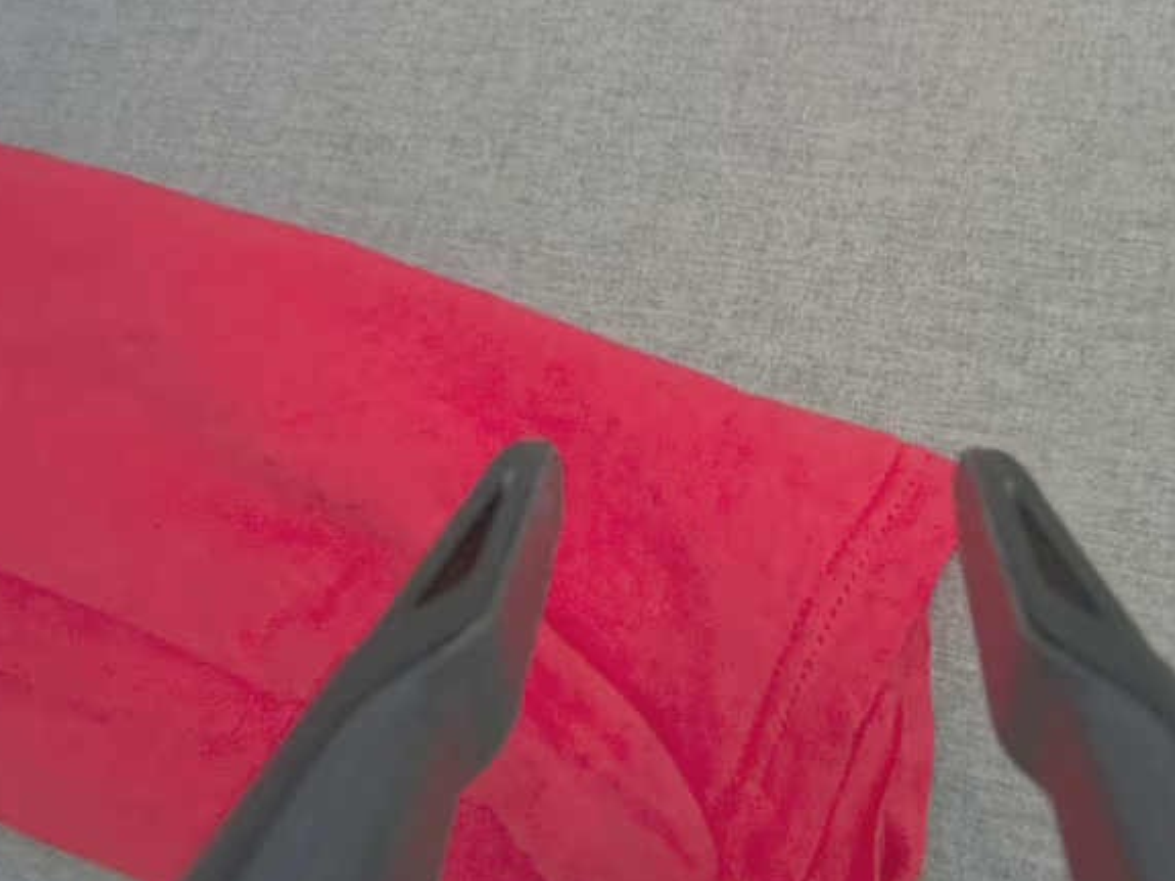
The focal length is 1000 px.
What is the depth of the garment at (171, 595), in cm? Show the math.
True size ≈ 14.1 cm
Edges: (78, 856), (302, 230)
Size in the image = √((302 - 78)² + (856 - 230)²) = 665 px
Distance from the camera = focal length × true size / size in the image = 1000 × 14.1 / 665 = 21.2 cm
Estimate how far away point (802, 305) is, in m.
0.211
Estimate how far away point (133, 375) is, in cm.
22.4
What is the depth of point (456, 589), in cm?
8.5
